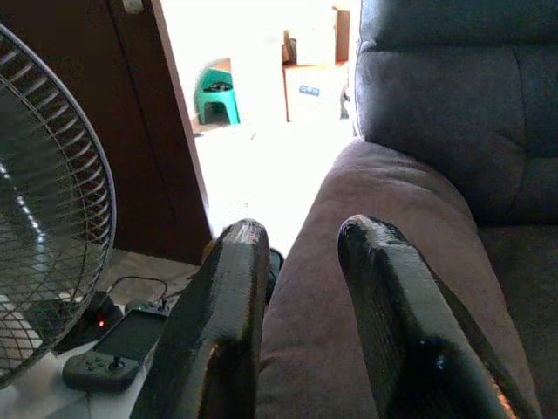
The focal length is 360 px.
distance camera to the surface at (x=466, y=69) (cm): 61.5
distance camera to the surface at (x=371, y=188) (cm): 54.3
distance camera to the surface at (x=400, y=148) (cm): 67.1
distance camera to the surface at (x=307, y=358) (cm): 30.0
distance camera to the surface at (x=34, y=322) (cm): 31.9
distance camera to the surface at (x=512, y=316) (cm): 46.9
